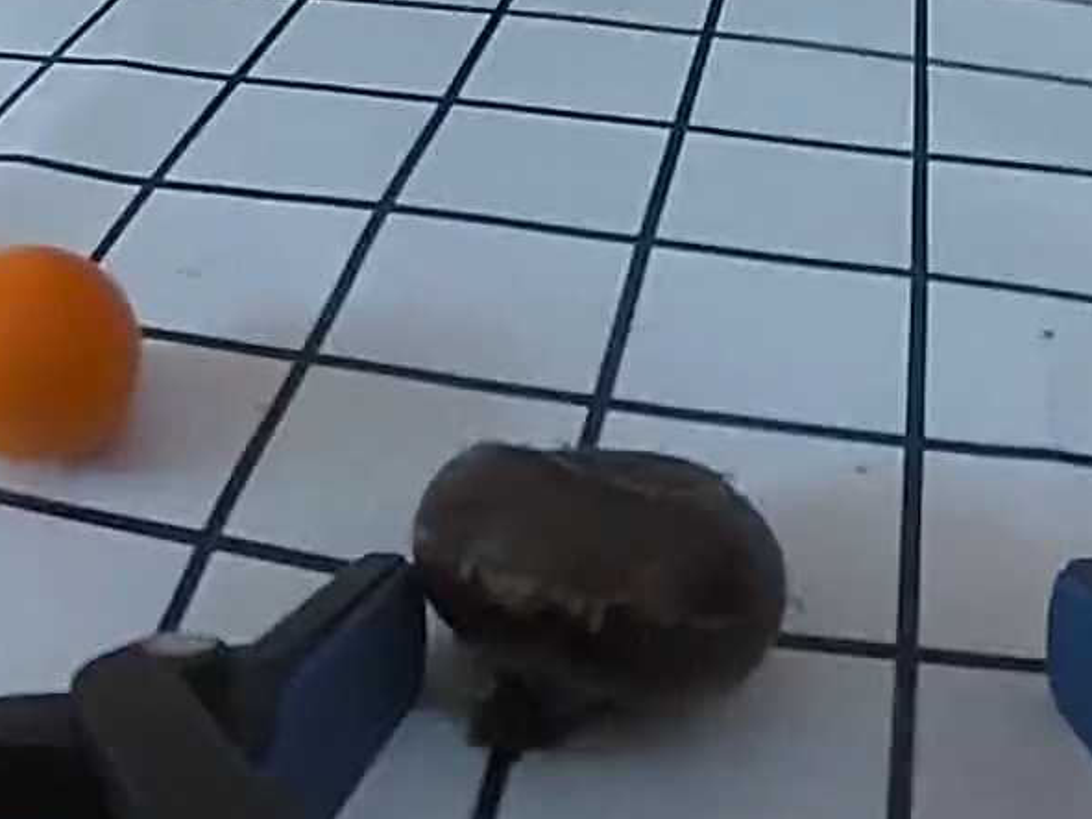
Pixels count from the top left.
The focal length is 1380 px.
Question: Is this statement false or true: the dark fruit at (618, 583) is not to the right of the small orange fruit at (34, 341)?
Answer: false

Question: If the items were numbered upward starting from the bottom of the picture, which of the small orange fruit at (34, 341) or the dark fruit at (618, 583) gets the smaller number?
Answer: the dark fruit

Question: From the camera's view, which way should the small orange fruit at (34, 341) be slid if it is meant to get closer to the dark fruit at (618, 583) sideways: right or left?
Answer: right

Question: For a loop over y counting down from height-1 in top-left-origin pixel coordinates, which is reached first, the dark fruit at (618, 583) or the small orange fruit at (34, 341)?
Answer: the dark fruit

